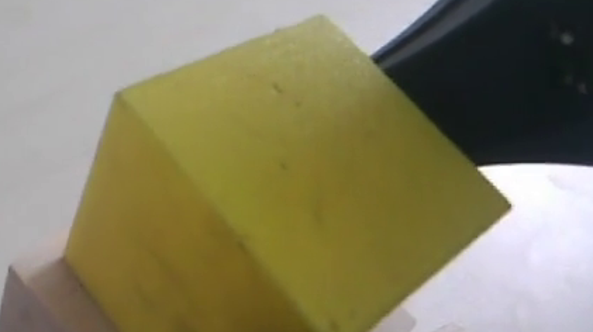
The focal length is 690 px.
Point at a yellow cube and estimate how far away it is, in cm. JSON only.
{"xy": [272, 199], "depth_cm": 12.1}
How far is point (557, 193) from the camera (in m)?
0.39
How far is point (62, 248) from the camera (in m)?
0.17
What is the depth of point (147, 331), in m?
0.15
